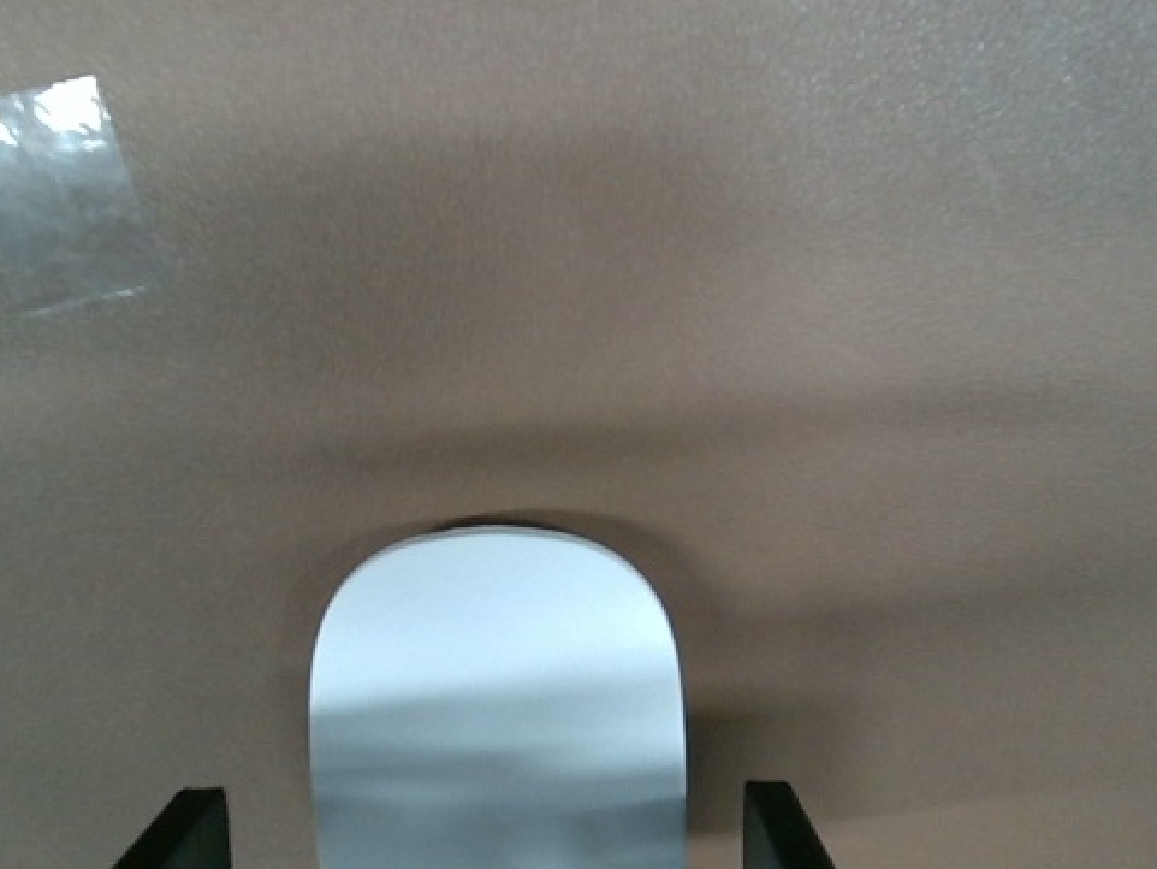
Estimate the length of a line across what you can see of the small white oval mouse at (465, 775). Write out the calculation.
Actual size ≈ 5.8 cm
Edge pixels: (313, 775), (684, 775)
Apparent size = 684 − 313 = 371 px
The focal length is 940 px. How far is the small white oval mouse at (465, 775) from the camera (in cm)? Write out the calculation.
Distance = focal length × actual size / apparent size = 940 × 5.8 / 371 = 14.7 cm
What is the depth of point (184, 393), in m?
0.143
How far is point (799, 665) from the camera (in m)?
0.156
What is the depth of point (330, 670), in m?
0.144
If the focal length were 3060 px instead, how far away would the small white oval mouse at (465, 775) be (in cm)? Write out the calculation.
Distance = focal length × actual size / apparent size = 3060 × 5.8 / 371 = 47.8 cm
